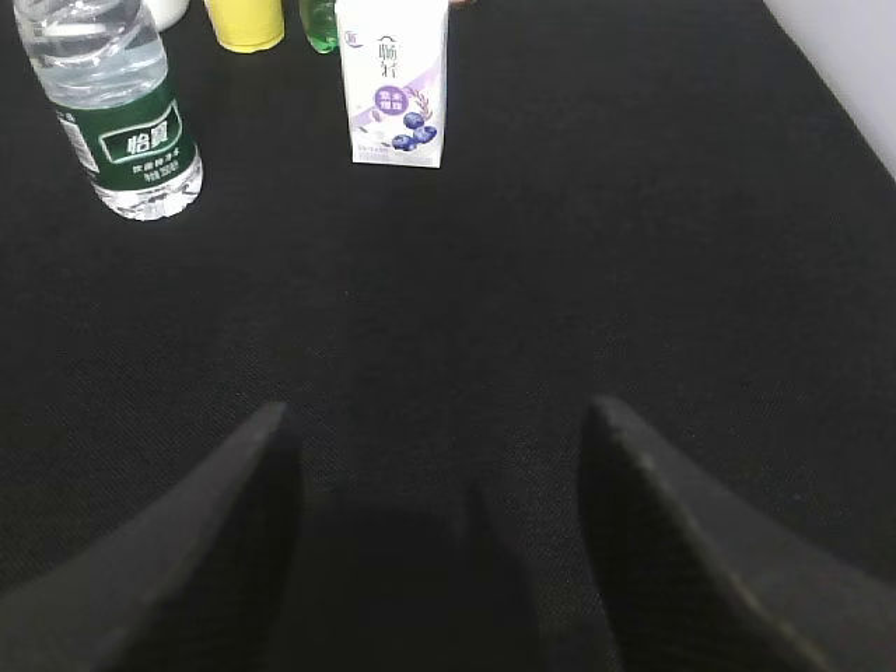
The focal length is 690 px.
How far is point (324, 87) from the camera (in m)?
0.430
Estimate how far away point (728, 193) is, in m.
0.375
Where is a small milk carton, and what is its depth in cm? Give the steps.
Location: (395, 83)
Opposite edges: (343, 84), (445, 84)
Apparent span = 445 - 343 = 102 px
Real span ~ 5.3 cm
Depth = focal length * real span / apparent span = 690 * 5.3 / 102 = 35.9 cm
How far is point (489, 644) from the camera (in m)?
0.235
